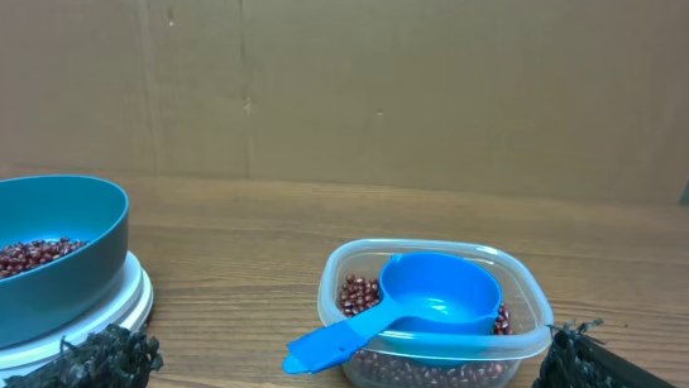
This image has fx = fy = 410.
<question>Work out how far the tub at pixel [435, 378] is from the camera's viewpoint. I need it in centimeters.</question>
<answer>26.9 cm</answer>
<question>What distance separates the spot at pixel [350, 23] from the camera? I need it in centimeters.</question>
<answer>53.8 cm</answer>
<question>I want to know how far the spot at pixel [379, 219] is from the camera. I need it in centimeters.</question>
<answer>53.1 cm</answer>
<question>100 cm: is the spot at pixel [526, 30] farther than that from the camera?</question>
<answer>no</answer>
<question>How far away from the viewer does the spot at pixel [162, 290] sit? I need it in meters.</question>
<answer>0.388 m</answer>
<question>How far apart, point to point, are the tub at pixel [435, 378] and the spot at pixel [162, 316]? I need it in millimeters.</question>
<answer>235 mm</answer>
